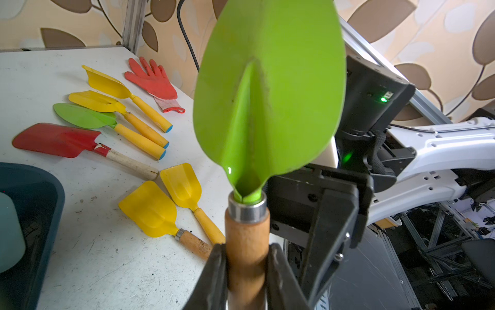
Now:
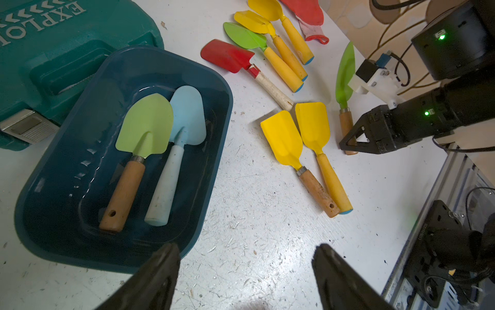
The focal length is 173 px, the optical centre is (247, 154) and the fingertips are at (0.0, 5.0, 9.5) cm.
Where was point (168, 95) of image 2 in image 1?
out of view
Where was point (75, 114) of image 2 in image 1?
out of view
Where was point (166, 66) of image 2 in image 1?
out of view
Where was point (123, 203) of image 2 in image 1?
out of view
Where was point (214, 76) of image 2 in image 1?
[24, 171]
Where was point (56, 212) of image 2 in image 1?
out of view
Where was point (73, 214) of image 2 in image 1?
out of view
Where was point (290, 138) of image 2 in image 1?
[161, 205]
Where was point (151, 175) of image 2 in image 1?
out of view
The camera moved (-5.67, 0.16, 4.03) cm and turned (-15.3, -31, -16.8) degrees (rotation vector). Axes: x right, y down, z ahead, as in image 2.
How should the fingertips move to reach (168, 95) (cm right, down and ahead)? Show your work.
In image 1: out of view, so can't triangulate
Estimated depth ≈ 28.5 cm
Right of the camera ≈ -12.9 cm
Down from the camera ≈ -9.0 cm
From the fingertips = (right, down, depth) - fingertips = (-12.9, -9.0, 28.5) - (0.0, 5.0, 9.5) = (-12.9, -14.0, 19.0) cm
Between the fingers? no
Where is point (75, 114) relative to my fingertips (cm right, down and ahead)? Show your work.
In image 1: out of view, so can't triangulate
Estimated depth ≈ 18.6 cm
Right of the camera ≈ -18.6 cm
Down from the camera ≈ -4.1 cm
From the fingertips = (right, down, depth) - fingertips = (-18.6, -4.1, 18.6) - (0.0, 5.0, 9.5) = (-18.6, -9.1, 9.1) cm
Between the fingers? no
